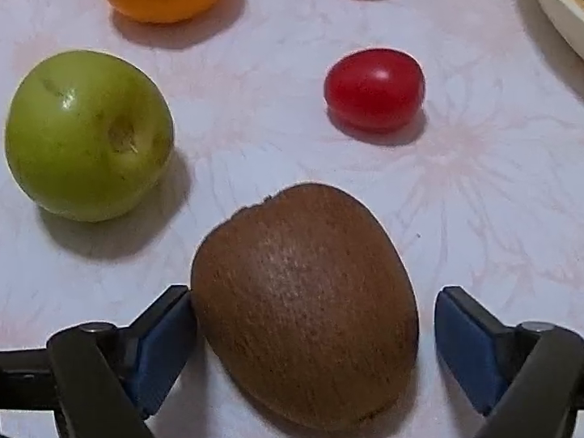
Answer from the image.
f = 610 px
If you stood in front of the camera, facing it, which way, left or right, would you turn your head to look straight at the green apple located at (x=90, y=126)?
right
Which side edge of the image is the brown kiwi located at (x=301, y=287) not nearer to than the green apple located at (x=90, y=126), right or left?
left
